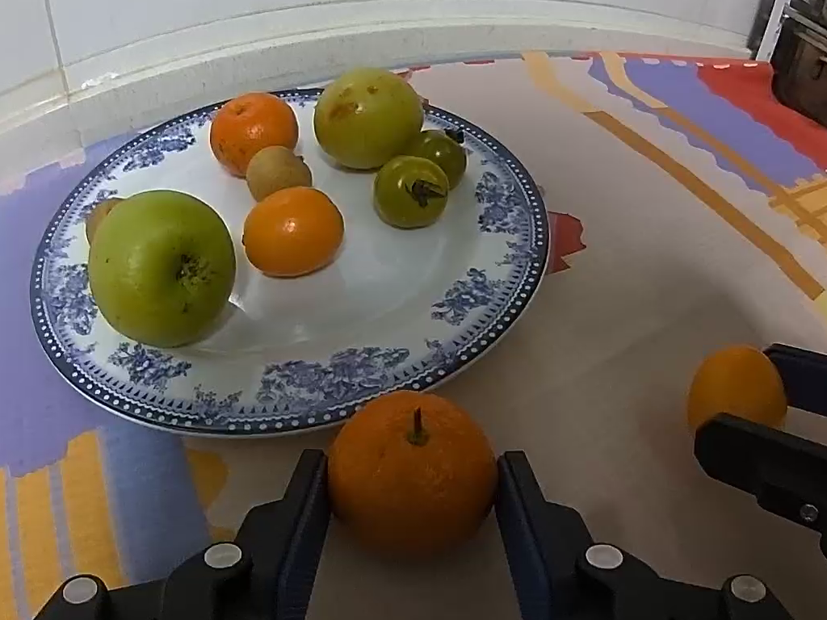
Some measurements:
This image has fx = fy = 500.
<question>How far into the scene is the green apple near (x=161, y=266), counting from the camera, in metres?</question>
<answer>0.13 m</answer>
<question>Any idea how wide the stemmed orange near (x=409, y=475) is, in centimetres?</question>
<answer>4 cm</answer>
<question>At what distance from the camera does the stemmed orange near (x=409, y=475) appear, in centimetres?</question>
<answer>10 cm</answer>
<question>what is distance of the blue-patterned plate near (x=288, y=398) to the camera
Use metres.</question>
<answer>0.13 m</answer>
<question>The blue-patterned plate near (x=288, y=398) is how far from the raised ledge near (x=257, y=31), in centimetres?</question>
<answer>24 cm</answer>
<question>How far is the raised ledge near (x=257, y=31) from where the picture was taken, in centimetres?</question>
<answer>24 cm</answer>
